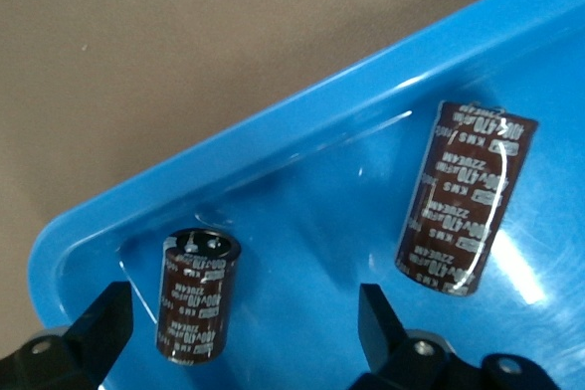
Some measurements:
For the jaws to point directly at the capacitor, the camera frame direction is up.
The camera is separated from the capacitor by 14.1 cm.
The side of the gripper that the capacitor is on is the left.
